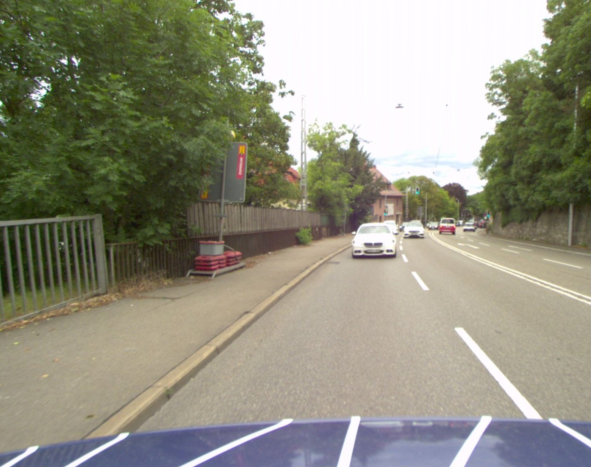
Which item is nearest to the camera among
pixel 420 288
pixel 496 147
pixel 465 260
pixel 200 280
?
pixel 420 288

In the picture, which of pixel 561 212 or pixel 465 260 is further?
pixel 561 212

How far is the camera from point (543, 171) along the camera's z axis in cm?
2256

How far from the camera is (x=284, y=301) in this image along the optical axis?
8184 mm

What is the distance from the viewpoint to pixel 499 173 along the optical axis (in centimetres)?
3465

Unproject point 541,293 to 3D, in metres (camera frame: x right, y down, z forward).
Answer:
(5.44, 1.33, 7.78)

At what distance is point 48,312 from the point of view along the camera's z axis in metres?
6.66

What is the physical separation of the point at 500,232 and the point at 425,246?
76.4ft

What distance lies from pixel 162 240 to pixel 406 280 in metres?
6.12

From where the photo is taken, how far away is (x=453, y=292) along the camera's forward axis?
835 cm

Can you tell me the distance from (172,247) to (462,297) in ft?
21.6

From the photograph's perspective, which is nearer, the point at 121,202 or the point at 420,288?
the point at 121,202

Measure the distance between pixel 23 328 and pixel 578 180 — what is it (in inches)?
854

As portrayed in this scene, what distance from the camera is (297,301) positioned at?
27.1 feet

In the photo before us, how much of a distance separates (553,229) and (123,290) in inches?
1024

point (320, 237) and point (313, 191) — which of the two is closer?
point (320, 237)

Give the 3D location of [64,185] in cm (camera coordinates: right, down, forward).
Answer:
(-377, -81, 719)

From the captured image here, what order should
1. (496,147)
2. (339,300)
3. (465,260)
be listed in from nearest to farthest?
(339,300), (465,260), (496,147)

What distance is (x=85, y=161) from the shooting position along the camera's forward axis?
25.3ft

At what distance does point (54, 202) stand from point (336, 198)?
86.2 ft

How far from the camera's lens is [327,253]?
710 inches

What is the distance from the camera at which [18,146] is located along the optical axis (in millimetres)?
8626

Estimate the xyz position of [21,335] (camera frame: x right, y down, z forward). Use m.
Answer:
(-3.45, 1.31, 5.70)
